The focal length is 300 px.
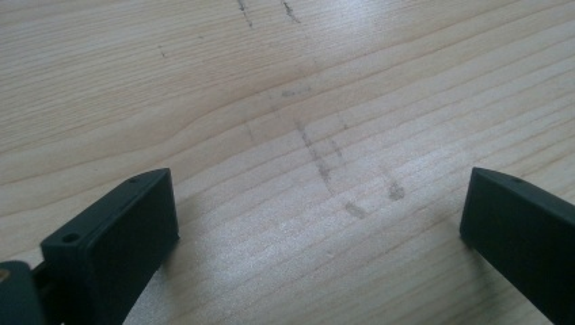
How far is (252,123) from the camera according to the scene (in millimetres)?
122

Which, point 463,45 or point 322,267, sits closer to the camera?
point 322,267

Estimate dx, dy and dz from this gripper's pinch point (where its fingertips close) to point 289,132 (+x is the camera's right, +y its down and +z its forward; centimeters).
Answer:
(-0.9, -2.0, 0.6)

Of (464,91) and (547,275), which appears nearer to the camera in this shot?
(547,275)

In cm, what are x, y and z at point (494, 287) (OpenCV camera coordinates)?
(6.8, 4.1, 9.6)

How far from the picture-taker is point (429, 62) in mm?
135

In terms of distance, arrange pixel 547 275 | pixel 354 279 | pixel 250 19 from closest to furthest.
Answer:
pixel 547 275, pixel 354 279, pixel 250 19

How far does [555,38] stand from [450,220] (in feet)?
0.372

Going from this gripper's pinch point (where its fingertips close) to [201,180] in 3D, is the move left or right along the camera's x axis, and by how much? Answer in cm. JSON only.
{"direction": "left", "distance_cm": 4.2}

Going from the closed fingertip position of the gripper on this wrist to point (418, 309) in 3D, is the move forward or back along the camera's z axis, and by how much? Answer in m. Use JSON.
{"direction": "back", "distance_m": 0.020}

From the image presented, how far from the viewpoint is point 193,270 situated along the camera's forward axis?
0.098 meters

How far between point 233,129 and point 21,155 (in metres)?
0.085

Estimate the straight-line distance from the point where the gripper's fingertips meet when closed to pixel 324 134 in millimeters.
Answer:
21

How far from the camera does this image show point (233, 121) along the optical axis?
0.401ft

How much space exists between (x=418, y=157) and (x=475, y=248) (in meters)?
0.038

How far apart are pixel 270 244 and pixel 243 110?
0.057 meters

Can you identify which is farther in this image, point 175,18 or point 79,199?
point 175,18

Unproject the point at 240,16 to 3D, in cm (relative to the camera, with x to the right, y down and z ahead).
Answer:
(-2.4, -7.4, 14.8)

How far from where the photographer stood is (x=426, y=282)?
9.7 cm

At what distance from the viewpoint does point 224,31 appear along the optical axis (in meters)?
0.143

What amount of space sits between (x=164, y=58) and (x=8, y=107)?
68mm

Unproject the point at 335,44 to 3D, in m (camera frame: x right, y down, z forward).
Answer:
(0.023, -0.057, 0.140)

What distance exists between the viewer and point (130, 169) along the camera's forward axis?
113 millimetres

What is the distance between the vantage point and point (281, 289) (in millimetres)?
96

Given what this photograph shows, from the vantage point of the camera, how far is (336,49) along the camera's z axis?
0.139m

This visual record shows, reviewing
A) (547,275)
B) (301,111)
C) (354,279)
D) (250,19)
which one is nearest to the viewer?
(547,275)

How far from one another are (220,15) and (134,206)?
11.7 cm
